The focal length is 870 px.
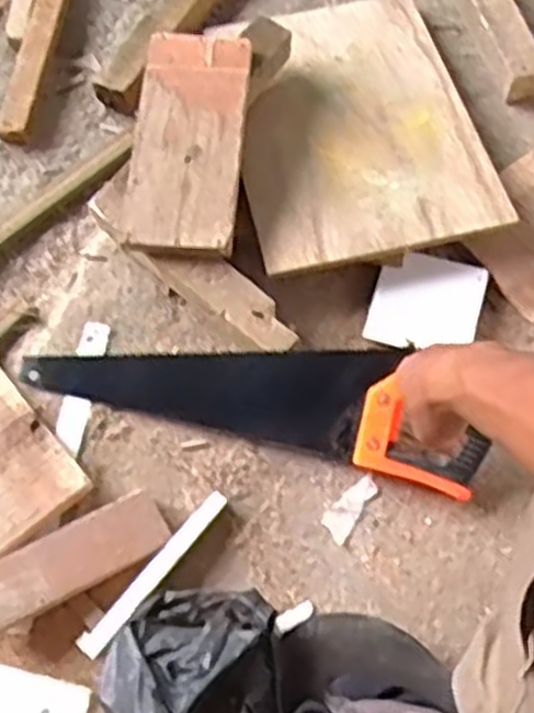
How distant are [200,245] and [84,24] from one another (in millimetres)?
403

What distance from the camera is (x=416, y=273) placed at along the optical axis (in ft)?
2.637

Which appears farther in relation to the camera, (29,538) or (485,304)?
(485,304)

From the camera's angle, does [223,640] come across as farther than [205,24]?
No

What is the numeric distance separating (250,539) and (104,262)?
11.95 inches

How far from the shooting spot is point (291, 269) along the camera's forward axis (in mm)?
784

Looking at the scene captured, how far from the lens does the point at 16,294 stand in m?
0.851

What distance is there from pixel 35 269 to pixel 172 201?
17.3 centimetres

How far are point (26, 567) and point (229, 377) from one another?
0.735 feet

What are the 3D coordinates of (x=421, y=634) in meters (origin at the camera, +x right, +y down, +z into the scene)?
(0.122, 0.218, 0.694)

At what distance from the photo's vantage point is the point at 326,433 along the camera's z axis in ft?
2.458

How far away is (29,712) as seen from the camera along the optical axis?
1.421ft

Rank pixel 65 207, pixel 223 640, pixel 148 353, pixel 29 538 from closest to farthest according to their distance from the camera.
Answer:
pixel 223 640
pixel 29 538
pixel 148 353
pixel 65 207

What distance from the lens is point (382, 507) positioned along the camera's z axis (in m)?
0.732

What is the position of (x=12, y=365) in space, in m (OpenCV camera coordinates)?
(-0.232, 0.008, 0.800)

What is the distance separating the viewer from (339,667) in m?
0.656

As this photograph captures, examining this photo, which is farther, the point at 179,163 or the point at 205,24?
the point at 205,24

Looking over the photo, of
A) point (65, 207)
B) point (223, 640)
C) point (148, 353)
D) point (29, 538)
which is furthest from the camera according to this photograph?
point (65, 207)

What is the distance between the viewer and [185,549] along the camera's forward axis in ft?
2.347

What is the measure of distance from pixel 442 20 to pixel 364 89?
17.1 cm

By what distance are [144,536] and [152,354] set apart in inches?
6.34

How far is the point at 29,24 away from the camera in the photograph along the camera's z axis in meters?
0.971

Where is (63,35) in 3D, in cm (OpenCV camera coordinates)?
(-23.5, -37.0, 98.3)
